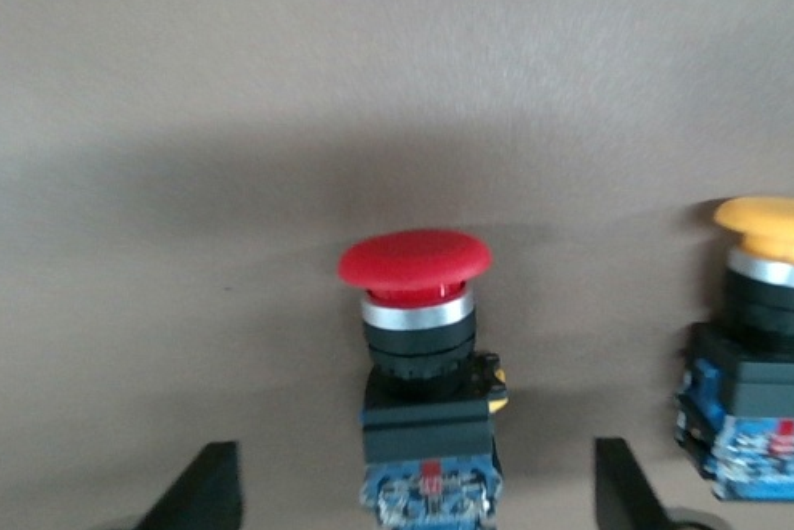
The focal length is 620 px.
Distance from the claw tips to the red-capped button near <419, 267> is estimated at 5 centimeters.
